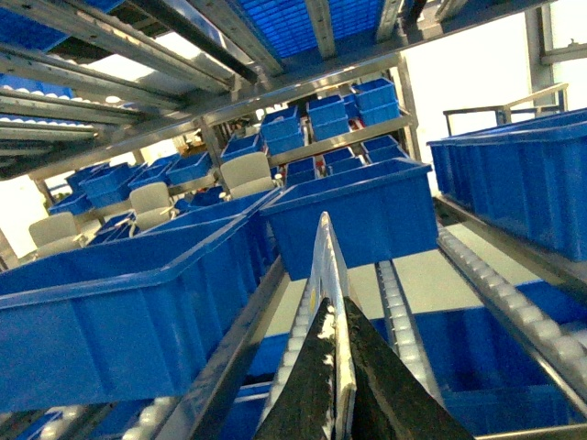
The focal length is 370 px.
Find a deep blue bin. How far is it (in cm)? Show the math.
Pixel: (378, 203)
Opposite edges: (276, 236), (431, 199)
Size in the image = sqrt((431 - 276)**2 + (236 - 199)**2) = 159 px
Real size ~ 32.2 cm
Distance from the camera = focal length * real size / size in the image = 370 * 32.2 / 159 = 74.9 cm
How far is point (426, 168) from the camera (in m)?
0.711
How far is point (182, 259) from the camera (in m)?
0.444
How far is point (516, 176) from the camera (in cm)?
56.6
